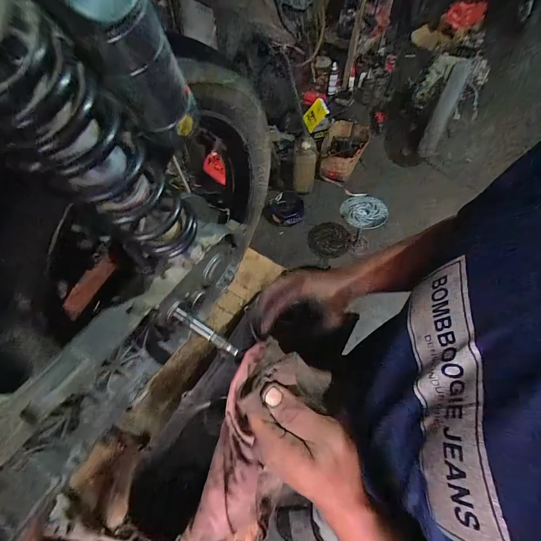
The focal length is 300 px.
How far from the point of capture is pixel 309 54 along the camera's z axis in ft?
5.665

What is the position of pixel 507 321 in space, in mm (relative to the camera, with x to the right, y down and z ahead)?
(159, 34, 200)

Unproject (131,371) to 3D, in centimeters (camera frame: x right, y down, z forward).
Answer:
(-18.7, 13.7, 39.9)

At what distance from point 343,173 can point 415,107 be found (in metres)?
0.677

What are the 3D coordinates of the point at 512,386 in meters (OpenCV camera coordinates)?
(0.152, 0.073, 0.186)

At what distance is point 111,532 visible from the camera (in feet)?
1.569

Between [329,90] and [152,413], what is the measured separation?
2449 millimetres

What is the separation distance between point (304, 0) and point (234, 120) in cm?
183.9

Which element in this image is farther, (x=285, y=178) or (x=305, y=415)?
(x=285, y=178)

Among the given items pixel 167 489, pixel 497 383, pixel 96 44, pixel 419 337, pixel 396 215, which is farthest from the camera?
pixel 396 215

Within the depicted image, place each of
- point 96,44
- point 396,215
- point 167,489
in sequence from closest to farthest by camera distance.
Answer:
point 96,44 → point 167,489 → point 396,215

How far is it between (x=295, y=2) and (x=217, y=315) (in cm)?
172.9

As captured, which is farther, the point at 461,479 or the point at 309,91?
the point at 309,91

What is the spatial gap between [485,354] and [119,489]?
1.998ft

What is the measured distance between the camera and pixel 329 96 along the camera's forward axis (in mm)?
2264

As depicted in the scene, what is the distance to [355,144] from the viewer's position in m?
1.863

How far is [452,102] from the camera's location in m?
1.707

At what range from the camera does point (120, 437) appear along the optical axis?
547 millimetres

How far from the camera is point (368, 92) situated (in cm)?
223.6

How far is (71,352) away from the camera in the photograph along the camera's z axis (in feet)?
0.923

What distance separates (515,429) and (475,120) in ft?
7.552

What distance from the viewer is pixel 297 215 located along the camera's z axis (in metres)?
1.665

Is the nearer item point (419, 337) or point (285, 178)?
point (419, 337)
